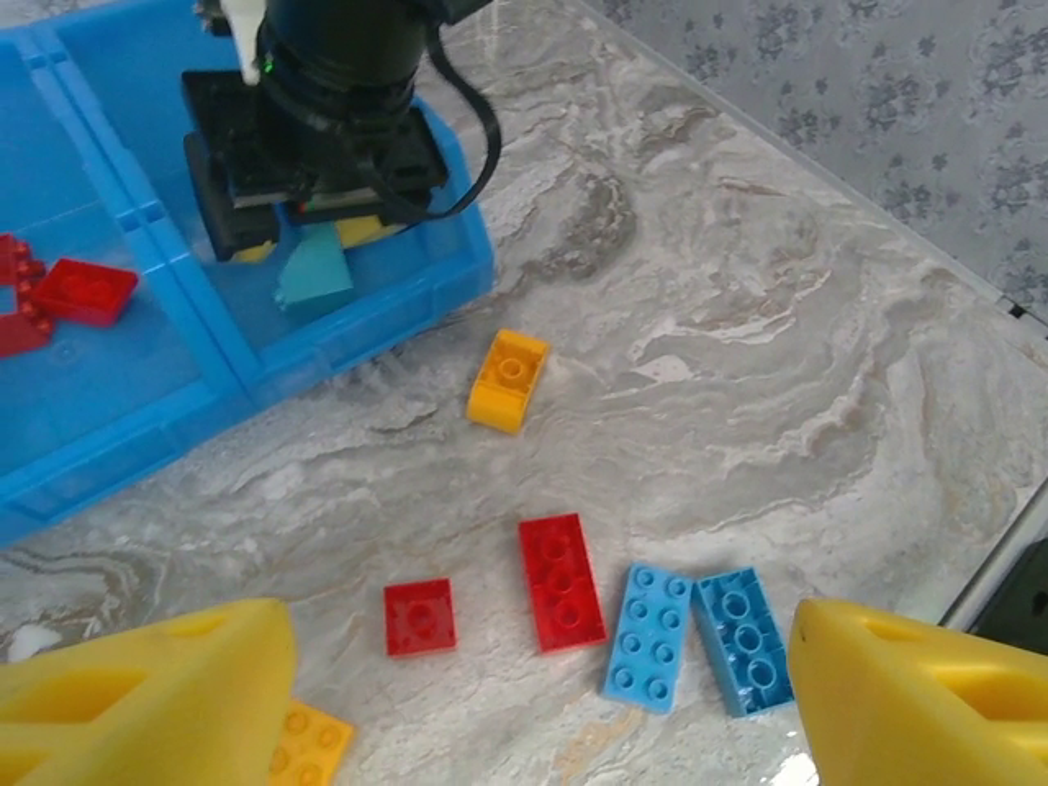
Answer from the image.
Input: I'm wondering whether the small red lego at pixel [565, 605] is less wide than 6 centimetres. (yes/no)
Output: Yes
Input: Could you estimate how far the small red lego at pixel [565, 605] is from the camera? Give it in centimetres. Use a full sentence.
Output: The small red lego at pixel [565, 605] appears at a camera distance of 30.8 centimetres.
Input: Quick question, how long is the small red lego at pixel [565, 605]? Give it in centimetres. Use a full sentence.
Output: Based on the photo, the length of the small red lego at pixel [565, 605] is estimated at 6.2 centimetres.
Input: What depth does the camera see the orange-yellow curved brick at pixel [315, 737] at? Give it in centimetres. Use a full sentence.
Output: In camera coordinates, the orange-yellow curved brick at pixel [315, 737] has a depth of 27.2 centimetres.
